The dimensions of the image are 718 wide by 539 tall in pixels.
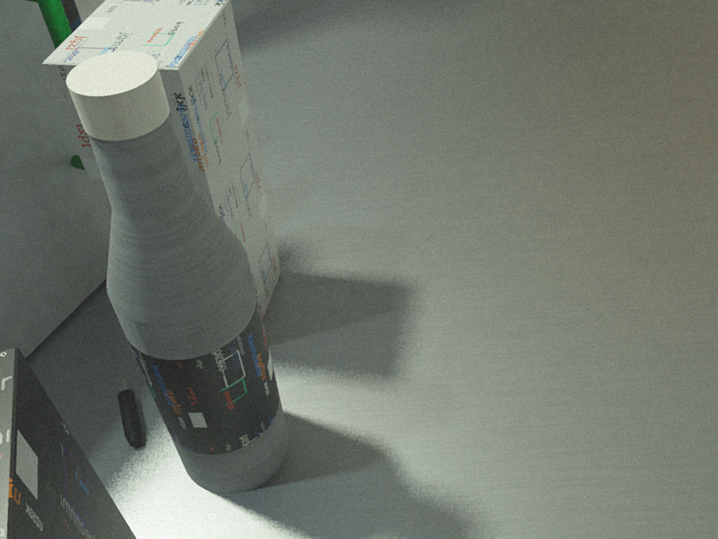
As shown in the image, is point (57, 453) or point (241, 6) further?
point (241, 6)

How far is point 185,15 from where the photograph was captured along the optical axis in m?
0.35

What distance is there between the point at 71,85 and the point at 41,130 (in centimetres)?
20.2

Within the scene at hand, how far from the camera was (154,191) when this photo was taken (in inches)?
9.96

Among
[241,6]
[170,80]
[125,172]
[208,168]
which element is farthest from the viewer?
[241,6]

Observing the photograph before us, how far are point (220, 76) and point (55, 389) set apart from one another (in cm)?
22.0

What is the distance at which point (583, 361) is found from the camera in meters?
0.42

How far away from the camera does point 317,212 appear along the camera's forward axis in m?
0.54

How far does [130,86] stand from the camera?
22.7cm

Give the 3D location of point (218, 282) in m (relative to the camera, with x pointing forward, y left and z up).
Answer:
(0.282, 0.056, -0.005)

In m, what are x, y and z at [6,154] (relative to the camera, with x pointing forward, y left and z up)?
(0.393, 0.197, 0.064)

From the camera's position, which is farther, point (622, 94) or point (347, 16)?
point (347, 16)

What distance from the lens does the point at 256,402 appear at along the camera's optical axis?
337 millimetres

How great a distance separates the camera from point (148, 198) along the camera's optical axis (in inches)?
9.99

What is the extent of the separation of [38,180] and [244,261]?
0.19 m

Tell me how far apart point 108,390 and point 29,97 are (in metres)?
0.18

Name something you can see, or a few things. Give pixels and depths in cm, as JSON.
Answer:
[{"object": "bottle", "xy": [180, 283], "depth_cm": 27.3}]

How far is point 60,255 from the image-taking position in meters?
0.45
